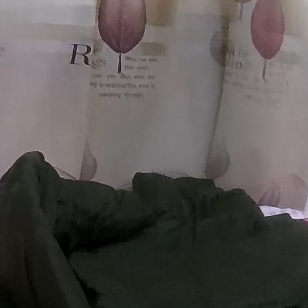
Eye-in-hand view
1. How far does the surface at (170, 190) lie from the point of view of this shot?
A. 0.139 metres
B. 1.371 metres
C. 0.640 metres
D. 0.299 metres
C
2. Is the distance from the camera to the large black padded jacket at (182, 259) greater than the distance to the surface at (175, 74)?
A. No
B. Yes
A
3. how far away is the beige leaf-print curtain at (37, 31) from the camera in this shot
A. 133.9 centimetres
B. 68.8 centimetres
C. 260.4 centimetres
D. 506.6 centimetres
B
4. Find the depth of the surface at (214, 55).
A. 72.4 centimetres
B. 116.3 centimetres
A
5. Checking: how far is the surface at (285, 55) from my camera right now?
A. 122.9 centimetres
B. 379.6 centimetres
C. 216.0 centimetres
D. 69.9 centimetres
D
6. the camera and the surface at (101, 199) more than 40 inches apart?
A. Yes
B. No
B
